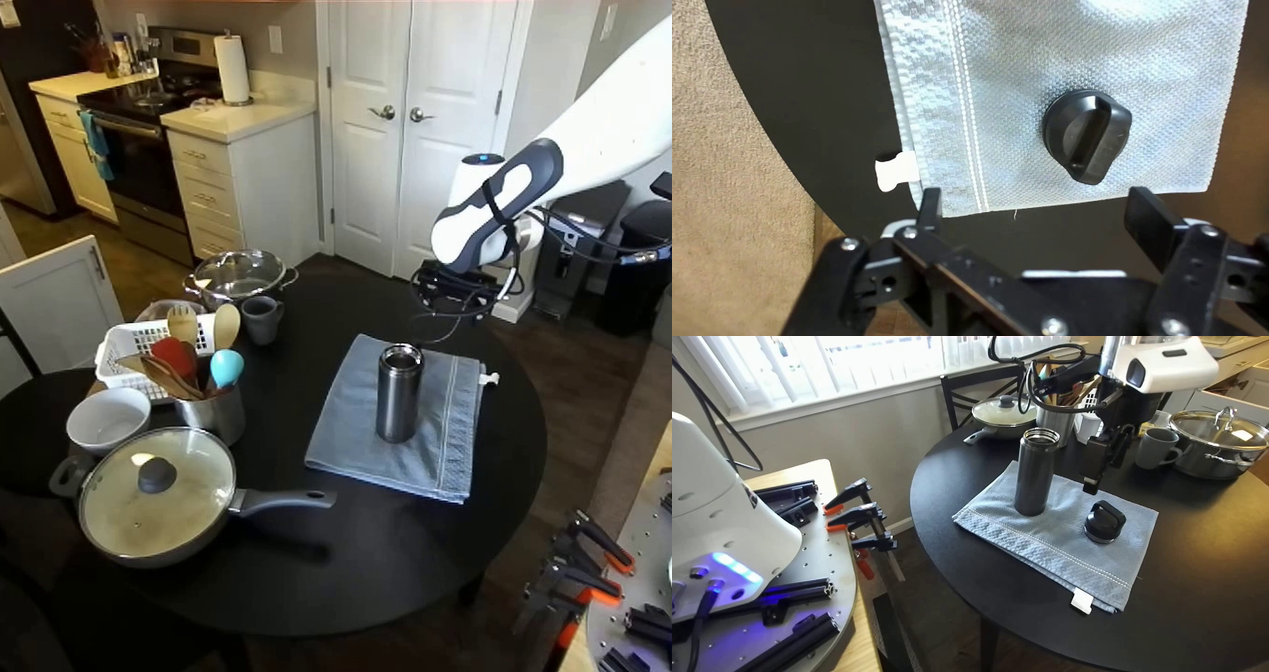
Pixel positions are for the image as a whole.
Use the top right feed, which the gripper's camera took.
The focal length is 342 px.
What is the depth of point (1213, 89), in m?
0.352
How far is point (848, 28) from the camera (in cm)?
31.2
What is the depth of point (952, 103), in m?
0.342
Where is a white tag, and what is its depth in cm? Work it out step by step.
Pixel: (895, 172)
Edge pixels: (877, 177), (917, 163)
Span in the image = √((917 - 877)² + (177 - 163)²) = 42 px
Physical span ≈ 4.6 cm
Depth = focal length × physical span / span in the image = 342 × 4.6 / 42 = 37.5 cm
